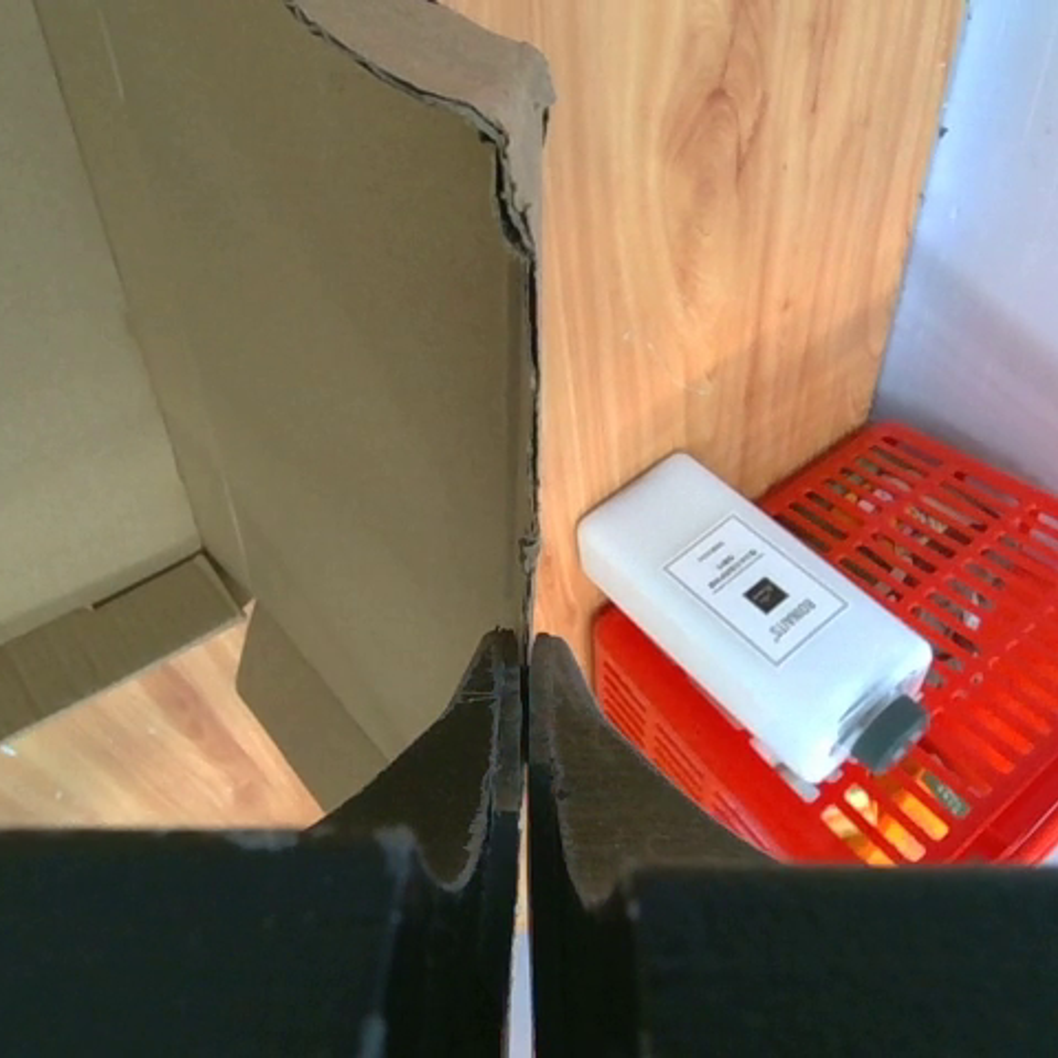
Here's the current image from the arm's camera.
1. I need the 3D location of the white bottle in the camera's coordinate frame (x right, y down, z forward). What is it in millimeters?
[111, 45, 418]
